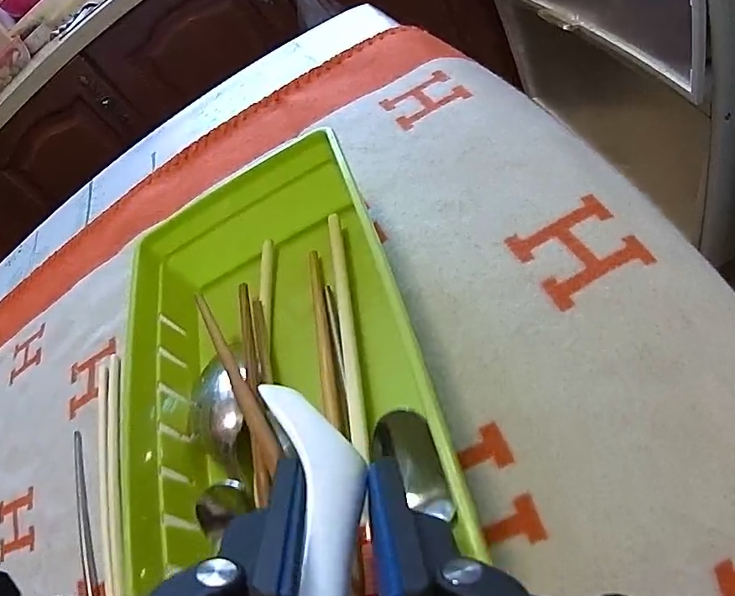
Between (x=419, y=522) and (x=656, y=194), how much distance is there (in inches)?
32.52

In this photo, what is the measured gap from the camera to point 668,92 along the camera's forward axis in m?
0.551

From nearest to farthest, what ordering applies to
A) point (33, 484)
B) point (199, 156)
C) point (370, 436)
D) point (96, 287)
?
point (370, 436), point (33, 484), point (96, 287), point (199, 156)

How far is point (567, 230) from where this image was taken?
200 mm

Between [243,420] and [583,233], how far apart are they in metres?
0.155

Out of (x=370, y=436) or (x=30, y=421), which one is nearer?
(x=370, y=436)

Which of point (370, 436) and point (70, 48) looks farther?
point (70, 48)

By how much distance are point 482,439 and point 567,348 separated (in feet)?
0.147

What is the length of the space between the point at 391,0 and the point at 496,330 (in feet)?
2.979

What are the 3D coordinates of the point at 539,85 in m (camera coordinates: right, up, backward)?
(0.357, 0.443, -0.955)

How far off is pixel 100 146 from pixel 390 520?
1.020 metres

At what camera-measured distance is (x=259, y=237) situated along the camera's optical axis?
0.260 m

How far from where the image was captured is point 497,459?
0.161 m

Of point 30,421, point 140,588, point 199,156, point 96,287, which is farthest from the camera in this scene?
point 199,156

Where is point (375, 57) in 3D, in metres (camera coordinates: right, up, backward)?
(0.008, 0.176, -0.345)

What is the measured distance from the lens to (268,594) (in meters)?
0.071

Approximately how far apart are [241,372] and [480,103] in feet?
0.629

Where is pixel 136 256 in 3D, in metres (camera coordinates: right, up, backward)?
(-0.117, 0.023, -0.242)

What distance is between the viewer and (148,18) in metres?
0.765

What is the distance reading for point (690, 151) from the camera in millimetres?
583

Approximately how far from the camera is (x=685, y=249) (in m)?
0.175

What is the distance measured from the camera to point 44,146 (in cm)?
84.3
